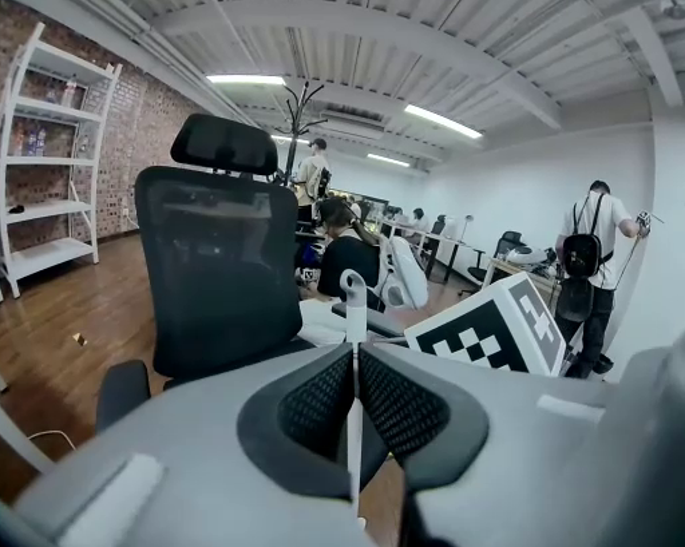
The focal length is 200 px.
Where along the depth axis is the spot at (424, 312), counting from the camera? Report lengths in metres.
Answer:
Looks like 2.173 m.
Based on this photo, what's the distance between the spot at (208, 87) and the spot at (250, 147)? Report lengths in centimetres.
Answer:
Around 371.1 cm.
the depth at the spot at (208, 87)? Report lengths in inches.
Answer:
Close to 87.3 in.
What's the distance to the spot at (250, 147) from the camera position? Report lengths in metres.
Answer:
About 0.586 m from the camera.
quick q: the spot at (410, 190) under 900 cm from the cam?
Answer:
Yes
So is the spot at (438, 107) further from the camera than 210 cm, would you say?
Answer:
Yes
